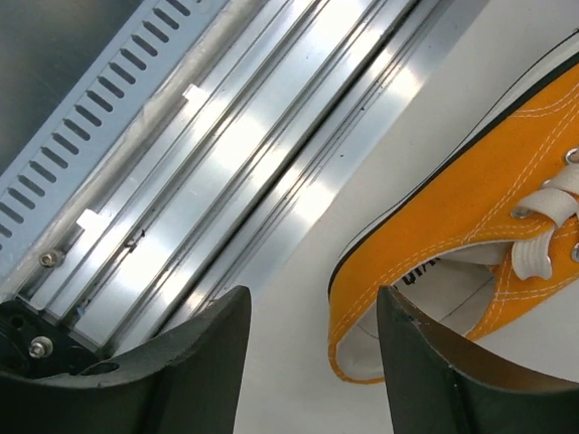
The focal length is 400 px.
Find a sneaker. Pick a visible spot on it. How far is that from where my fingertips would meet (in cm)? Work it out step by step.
Where the fingertips would meet: pixel (312, 298), depth ≈ 14.9 cm
Sneaker: pixel (536, 201), depth ≈ 15.3 cm
Forward = object depth − fingertip depth = 15.3 − 14.9 = 0.4 cm
Right of the fingertips ≈ 8.8 cm
Down from the fingertips ≈ -3.7 cm
Distance = √(forward² + right² + down²) = √(0.4² + 8.8² + (-3.7)²) = 9.6 cm
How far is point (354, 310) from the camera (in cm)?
18.2
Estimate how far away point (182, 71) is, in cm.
24.4
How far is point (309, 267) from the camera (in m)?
0.26
